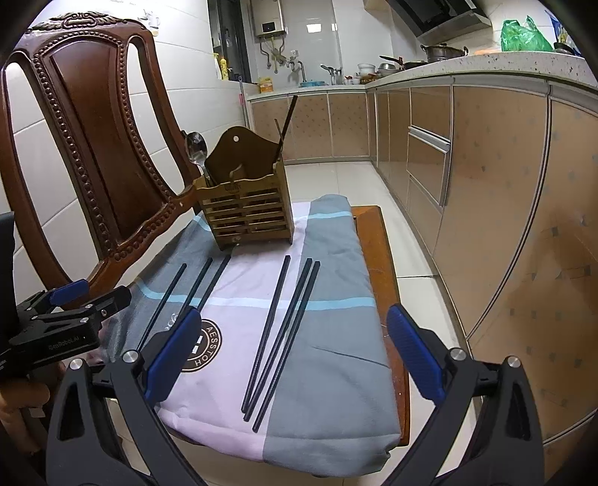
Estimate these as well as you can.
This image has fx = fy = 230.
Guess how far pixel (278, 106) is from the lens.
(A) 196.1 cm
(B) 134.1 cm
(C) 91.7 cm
(A) 196.1 cm
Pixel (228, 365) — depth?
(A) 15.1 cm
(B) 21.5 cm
(B) 21.5 cm
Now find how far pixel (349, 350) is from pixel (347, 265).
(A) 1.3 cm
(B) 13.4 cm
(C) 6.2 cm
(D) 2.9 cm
(B) 13.4 cm
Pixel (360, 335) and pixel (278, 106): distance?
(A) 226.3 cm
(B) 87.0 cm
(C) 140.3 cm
(A) 226.3 cm
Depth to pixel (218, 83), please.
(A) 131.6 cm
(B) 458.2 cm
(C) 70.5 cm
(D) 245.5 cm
(A) 131.6 cm
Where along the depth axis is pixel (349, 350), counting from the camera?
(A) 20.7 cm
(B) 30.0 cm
(A) 20.7 cm
